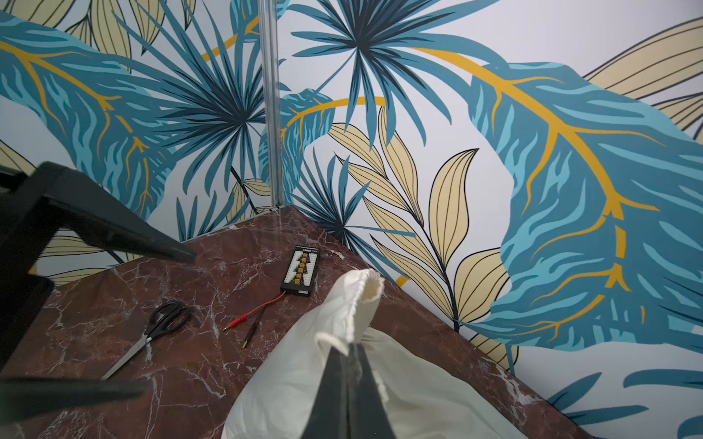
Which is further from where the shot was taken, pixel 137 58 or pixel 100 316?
pixel 137 58

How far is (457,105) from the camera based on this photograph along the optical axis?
0.41 m

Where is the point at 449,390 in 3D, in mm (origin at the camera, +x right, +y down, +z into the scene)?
(139, 216, 328)

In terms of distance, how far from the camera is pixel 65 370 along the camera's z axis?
15.31 inches

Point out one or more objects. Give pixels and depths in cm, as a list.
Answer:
- black connector board (302, 270): 59.2 cm

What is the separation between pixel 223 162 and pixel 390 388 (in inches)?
26.69

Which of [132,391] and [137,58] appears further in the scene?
[137,58]

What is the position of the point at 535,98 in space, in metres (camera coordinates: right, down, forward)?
(0.263, -0.151, 0.341)

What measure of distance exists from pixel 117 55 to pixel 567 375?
0.98 meters

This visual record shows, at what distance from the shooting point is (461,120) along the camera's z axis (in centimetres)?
41.2

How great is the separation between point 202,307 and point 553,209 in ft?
2.11

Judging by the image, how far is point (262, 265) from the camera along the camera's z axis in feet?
2.03

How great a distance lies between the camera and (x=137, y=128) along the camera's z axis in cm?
55.2

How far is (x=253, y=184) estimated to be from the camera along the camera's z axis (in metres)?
0.82

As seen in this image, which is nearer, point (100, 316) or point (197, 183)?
point (100, 316)

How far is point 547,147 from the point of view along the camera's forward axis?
1.137 feet

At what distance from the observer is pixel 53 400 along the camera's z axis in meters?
0.11

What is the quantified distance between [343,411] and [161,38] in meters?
0.72
